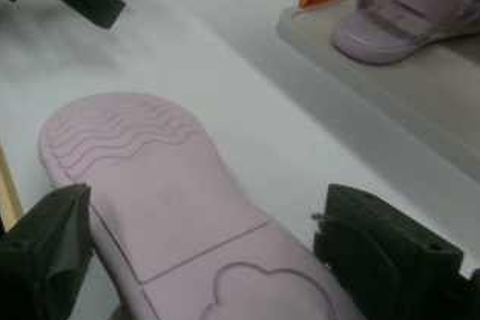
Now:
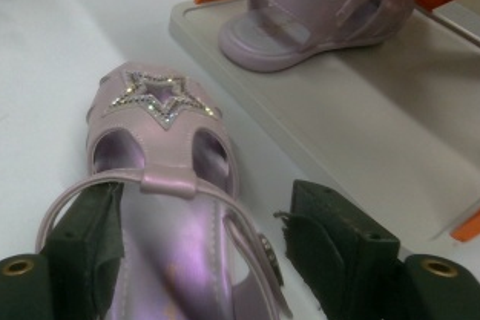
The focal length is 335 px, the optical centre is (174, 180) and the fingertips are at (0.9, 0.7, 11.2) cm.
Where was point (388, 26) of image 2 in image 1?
out of view
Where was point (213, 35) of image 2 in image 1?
[325, 35]
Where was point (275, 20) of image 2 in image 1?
[384, 17]
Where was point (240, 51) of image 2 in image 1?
[358, 45]
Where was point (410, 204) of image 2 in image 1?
out of view
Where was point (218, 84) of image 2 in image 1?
[336, 79]
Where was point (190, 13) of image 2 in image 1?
[298, 16]
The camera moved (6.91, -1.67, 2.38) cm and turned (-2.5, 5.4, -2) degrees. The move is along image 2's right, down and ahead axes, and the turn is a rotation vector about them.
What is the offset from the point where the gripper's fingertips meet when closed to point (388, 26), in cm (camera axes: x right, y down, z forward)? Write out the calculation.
Same point in image 1: out of view, so can't triangulate
Estimated depth ≈ 25.6 cm
Right of the camera ≈ 16.6 cm
Down from the camera ≈ -11.9 cm
From the fingertips = (right, down, depth) - fingertips = (16.6, -11.9, 25.6) - (0.9, 0.7, 11.2) = (15.7, -12.6, 14.4) cm
If I closed now, would that point be between the fingertips? no
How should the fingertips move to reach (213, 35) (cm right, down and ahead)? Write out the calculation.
Same point in image 1: (325, 35)
Lens distortion: small
Corrected for the turn = (325, 35) rotated by (2.5, -5.4, 2) degrees = (296, 28)
Parallax in x = 296 - 213 = 83 px
Pixels from centre = 296 - 174 = 122 px
Depth = (focal length × move right - pixels from centre × move ahead) / parallax = (335 × 6.91 - 122 × 2.38) / 83 = (2314.85 - 290.36) / 83 = 2024.49 / 83 = 24.4 cm
Right of the camera = (x - centre x) × depth / focal length = (213 - 174) × 24.4 / 335 = 2.8 cm
Down from the camera = (y - centre y) × depth / focal length = (35 - 180) × 24.4 / 335 = -10.6 cm
From the fingertips = (right, down, depth) - fingertips = (2.8, -10.6, 24.4) - (0.9, 0.7, 11.2) = (1.9, -11.3, 13.2) cm
If I closed now, would that point be between the fingertips? no
